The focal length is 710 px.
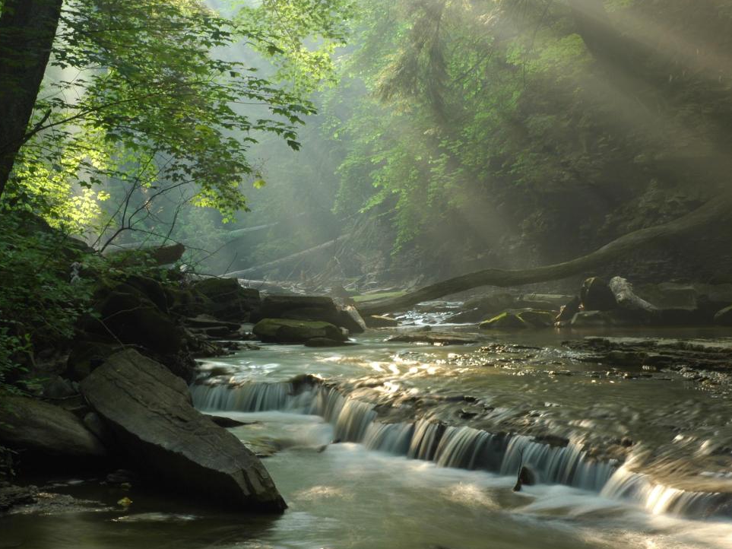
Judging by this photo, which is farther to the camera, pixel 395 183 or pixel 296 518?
pixel 395 183

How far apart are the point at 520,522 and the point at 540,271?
13.6 meters

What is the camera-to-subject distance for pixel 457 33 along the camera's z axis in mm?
26742

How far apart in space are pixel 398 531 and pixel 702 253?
1886 cm

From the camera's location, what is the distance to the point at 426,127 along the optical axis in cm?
3009

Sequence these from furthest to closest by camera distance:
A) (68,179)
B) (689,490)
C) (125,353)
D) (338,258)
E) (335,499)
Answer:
(338,258), (68,179), (125,353), (335,499), (689,490)

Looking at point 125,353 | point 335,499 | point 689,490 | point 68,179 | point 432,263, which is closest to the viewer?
point 689,490

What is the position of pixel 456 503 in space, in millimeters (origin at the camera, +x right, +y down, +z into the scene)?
(808, 2048, 6378)

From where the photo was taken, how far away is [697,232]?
69.3 ft

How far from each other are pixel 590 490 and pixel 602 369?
4.44 meters

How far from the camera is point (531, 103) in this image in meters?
25.9

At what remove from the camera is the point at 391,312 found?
22267mm

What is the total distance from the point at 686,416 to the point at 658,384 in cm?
185

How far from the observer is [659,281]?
22380mm

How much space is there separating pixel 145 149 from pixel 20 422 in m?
4.32

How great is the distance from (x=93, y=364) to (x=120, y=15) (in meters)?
5.03

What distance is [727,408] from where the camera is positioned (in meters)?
7.53

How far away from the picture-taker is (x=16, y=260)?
552 centimetres

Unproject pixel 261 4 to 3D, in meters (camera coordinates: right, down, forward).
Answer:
(-2.29, -5.91, 15.65)

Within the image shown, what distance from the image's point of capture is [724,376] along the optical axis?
9.29m

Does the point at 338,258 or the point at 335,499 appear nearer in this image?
the point at 335,499

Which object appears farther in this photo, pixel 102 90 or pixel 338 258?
pixel 338 258

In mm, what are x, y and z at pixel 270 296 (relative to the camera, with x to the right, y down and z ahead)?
(-2488, 562, 18531)
